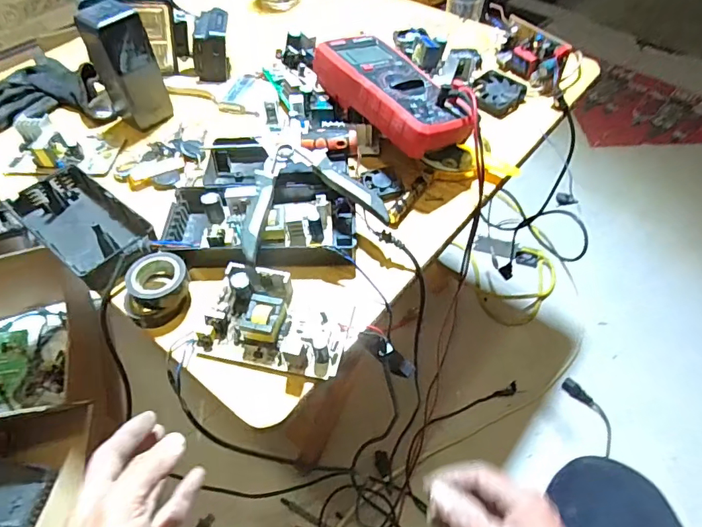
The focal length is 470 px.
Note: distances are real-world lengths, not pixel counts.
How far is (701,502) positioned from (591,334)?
33.3cm

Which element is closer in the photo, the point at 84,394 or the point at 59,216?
the point at 59,216

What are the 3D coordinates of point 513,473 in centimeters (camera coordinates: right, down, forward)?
(28.7, 36.9, 83.6)

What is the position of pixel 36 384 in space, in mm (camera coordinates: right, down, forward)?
(-592, 229, 891)

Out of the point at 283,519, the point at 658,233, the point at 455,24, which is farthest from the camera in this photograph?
the point at 658,233

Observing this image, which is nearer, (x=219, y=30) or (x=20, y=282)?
(x=219, y=30)

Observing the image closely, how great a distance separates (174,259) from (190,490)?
0.628 feet

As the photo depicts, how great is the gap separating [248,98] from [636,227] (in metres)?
1.07

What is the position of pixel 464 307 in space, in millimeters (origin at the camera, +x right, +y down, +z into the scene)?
(250, 97, 1040)

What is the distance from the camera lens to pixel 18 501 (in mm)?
581

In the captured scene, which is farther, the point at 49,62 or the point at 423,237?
the point at 49,62

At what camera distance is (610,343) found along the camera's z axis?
3.236 ft

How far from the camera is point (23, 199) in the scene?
482mm

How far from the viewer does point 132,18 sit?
49.9 cm

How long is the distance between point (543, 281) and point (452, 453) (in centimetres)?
46.5

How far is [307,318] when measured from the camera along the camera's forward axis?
40.8 centimetres

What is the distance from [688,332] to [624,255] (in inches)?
10.01

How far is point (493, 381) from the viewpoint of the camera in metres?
0.94

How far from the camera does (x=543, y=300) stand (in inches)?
42.55

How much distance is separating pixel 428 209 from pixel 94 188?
0.35 meters

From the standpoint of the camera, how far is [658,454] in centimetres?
86.7

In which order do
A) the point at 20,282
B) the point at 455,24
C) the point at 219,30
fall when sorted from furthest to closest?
the point at 20,282, the point at 455,24, the point at 219,30

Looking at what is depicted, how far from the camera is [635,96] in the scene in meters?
1.48
